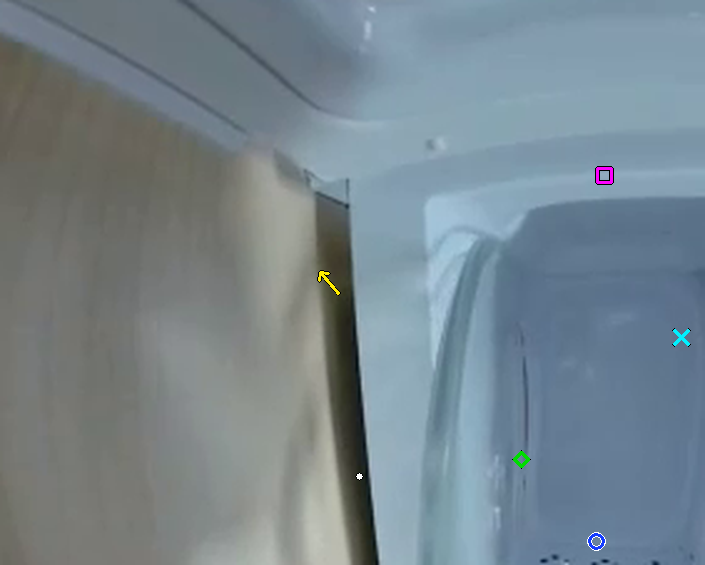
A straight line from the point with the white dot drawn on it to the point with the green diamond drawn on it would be 225 mm long.
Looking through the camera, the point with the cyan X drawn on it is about 257 mm away.
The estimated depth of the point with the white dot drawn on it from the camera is 150 mm.
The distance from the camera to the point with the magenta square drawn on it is 97 mm.
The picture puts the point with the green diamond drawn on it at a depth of 295 mm.
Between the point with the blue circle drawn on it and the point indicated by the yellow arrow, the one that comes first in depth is the point indicated by the yellow arrow.
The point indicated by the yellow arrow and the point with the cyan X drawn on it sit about 323 mm from each other.
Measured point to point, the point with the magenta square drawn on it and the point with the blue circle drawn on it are 368 mm apart.
